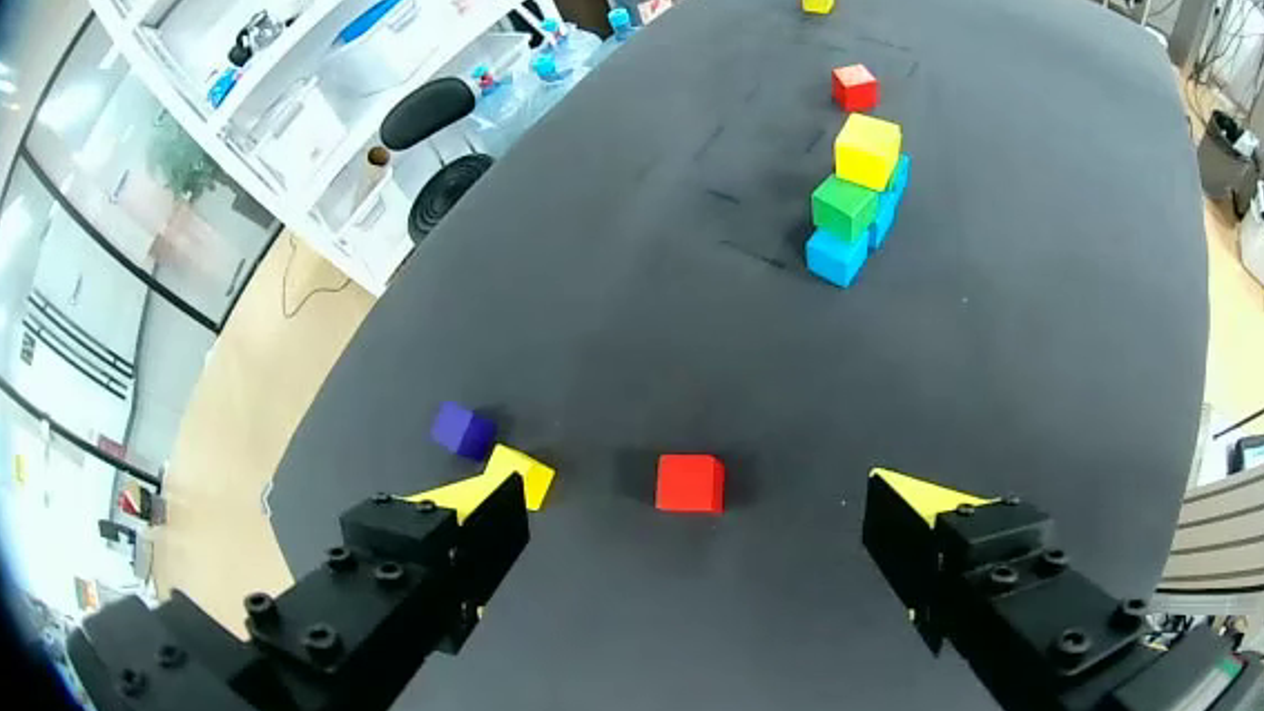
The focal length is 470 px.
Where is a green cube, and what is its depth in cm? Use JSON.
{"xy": [841, 206], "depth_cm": 25.7}
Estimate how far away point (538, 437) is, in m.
0.30
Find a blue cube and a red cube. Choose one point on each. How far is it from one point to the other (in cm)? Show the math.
Blue cube: at (837, 259), depth ≈ 27.8 cm
Red cube: at (687, 478), depth ≈ 23.4 cm
Difference in the image plane ≈ 14.9 cm
Depth difference = 27.8 − 23.4 = 4.4 cm
Distance = √(difference in the image plane² + depth difference²) = √(14.9² + 4.4²) = 15.5 cm
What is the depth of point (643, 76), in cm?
47.2
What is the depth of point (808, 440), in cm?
25.7
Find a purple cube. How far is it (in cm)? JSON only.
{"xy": [460, 429], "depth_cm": 27.9}
